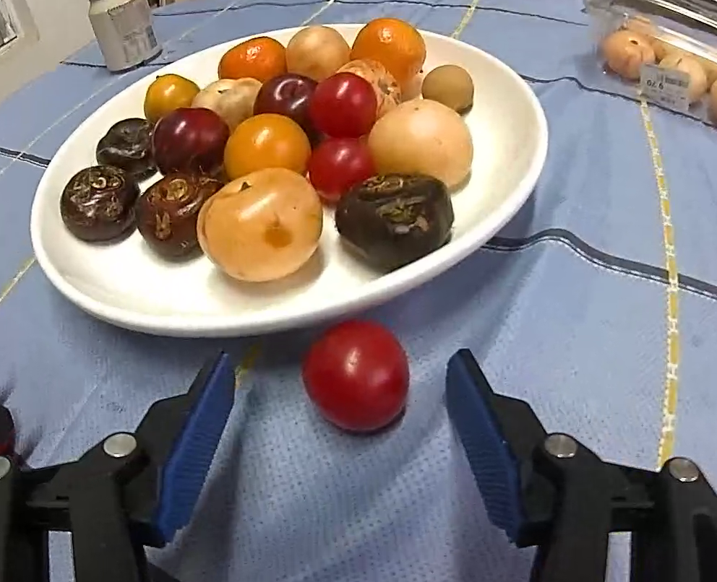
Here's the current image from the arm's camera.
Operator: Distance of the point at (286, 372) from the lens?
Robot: 15.2cm
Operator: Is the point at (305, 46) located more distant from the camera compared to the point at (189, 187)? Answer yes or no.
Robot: yes
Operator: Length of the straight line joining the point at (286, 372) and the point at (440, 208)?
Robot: 7.7cm
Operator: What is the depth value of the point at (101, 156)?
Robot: 20.7cm
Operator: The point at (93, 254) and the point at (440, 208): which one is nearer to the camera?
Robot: the point at (440, 208)
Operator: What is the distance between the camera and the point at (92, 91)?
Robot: 35.7cm
